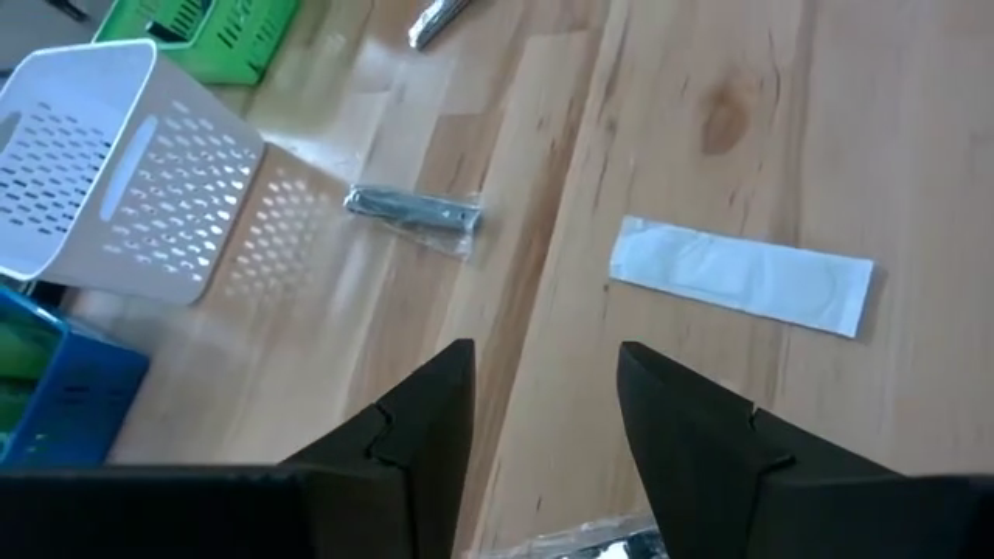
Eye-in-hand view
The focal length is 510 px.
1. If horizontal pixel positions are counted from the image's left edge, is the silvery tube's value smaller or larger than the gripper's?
Smaller.
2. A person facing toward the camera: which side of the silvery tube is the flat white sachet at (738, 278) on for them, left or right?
Left.
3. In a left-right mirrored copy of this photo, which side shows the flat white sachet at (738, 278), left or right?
Left.
